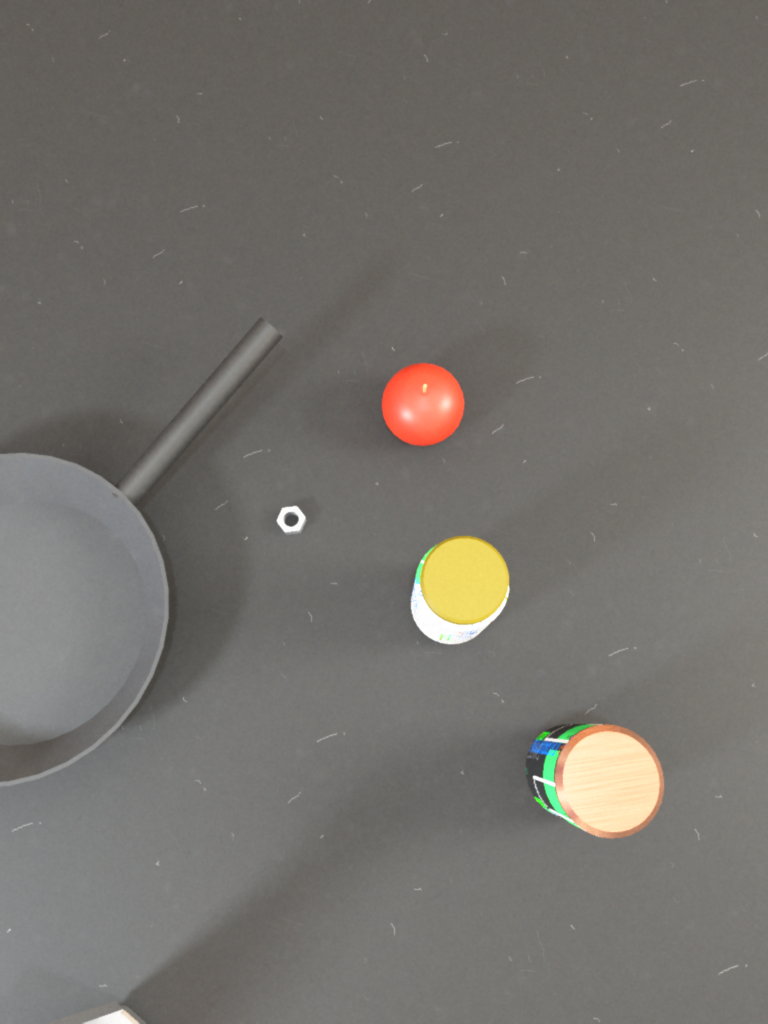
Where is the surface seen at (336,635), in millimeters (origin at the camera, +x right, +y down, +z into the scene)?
(-36, 94, 667)

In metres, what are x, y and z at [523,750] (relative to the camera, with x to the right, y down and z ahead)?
(0.103, 0.177, 0.647)

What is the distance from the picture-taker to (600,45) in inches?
31.14

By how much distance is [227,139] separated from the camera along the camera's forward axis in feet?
2.52

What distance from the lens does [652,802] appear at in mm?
522

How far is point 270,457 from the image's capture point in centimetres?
70.0

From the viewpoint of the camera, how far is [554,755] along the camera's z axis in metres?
0.55

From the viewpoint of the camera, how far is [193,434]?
0.65 meters

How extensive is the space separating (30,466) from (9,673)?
0.514 feet

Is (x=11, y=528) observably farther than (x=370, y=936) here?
Yes

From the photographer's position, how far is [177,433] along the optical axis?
646 millimetres

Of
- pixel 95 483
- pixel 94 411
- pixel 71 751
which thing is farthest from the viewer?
pixel 94 411

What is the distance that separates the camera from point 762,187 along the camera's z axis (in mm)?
757

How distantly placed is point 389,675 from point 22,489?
31.8cm

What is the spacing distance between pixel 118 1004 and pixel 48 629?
0.27m

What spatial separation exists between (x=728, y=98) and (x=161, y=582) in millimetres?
645

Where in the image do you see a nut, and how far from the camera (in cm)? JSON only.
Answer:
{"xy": [289, 512], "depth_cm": 68.2}
